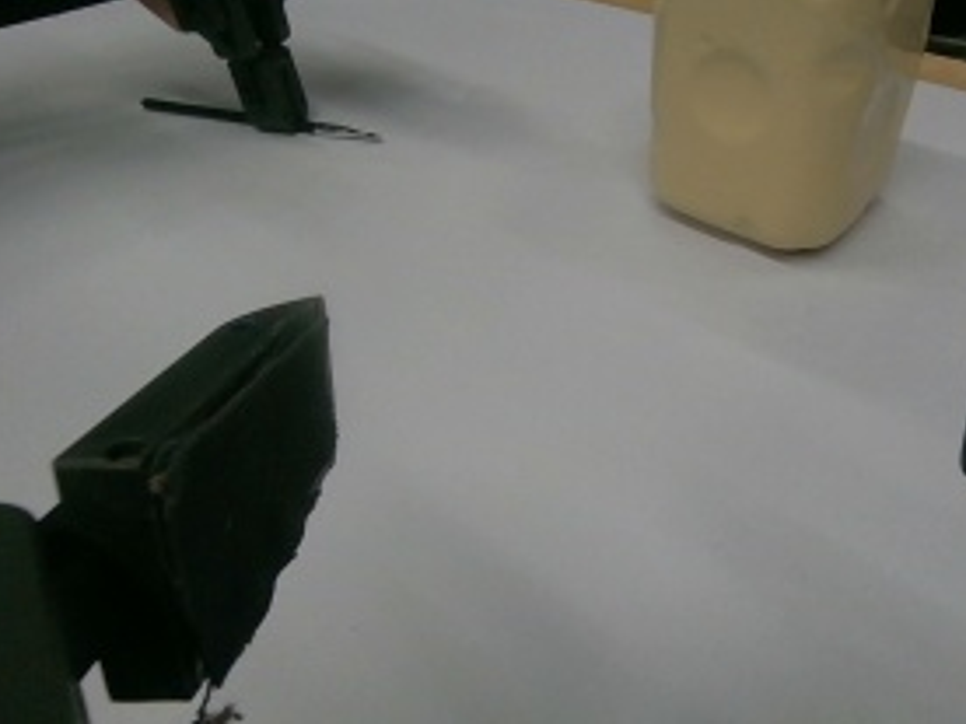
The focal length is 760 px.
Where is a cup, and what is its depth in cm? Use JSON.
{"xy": [792, 78], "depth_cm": 24.7}
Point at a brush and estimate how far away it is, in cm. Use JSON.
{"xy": [208, 113], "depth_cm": 40.9}
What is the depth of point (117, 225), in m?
0.33
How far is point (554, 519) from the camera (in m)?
0.21
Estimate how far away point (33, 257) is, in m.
0.31
